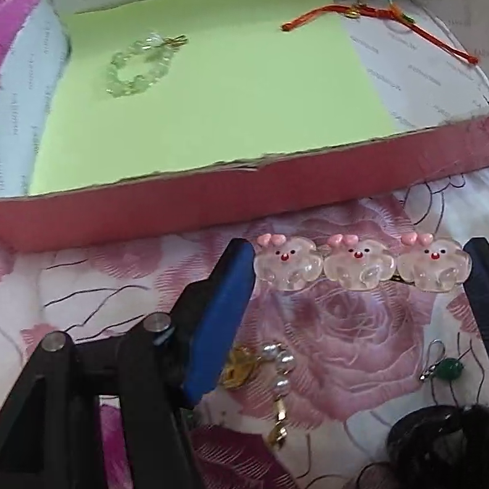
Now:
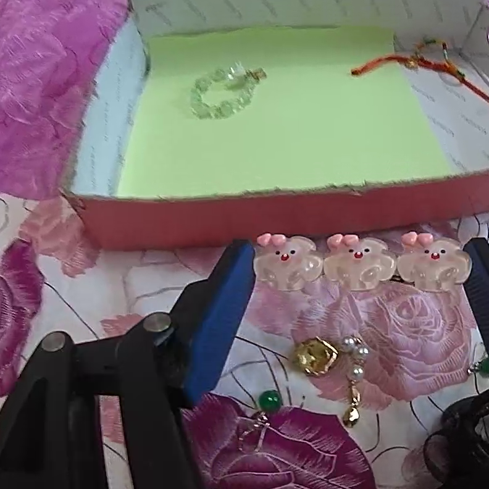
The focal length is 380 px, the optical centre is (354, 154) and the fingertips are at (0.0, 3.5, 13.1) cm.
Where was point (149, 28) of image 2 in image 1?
[65, 7]
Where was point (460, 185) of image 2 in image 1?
[407, 147]
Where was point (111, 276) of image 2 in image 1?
[25, 282]
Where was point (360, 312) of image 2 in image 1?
[284, 311]
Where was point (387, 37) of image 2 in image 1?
out of view
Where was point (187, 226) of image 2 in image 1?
[82, 221]
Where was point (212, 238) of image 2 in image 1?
[118, 232]
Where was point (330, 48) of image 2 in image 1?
[260, 5]
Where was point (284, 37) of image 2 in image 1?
out of view
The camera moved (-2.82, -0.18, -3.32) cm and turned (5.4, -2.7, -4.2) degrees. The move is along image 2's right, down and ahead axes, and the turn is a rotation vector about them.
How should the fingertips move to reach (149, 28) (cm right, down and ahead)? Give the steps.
Same point in image 1: (65, 7)
Lens distortion: too large to triangulate
Depth ≈ 23.2 cm
Right of the camera ≈ -14.6 cm
Down from the camera ≈ -8.9 cm
From the fingertips = (right, down, depth) − fingertips = (-14.6, -8.9, 23.2) − (0.0, 3.5, 13.1) = (-14.6, -12.4, 10.1) cm
Between the fingers? no
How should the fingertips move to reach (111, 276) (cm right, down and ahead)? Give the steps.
Same point in image 1: (25, 282)
Lens distortion: too large to triangulate
Depth ≈ 14.7 cm
Right of the camera ≈ -11.6 cm
Down from the camera ≈ 5.8 cm
From the fingertips = (right, down, depth) − fingertips = (-11.6, 5.8, 14.7) − (0.0, 3.5, 13.1) = (-11.6, 2.3, 1.6) cm
Between the fingers? no
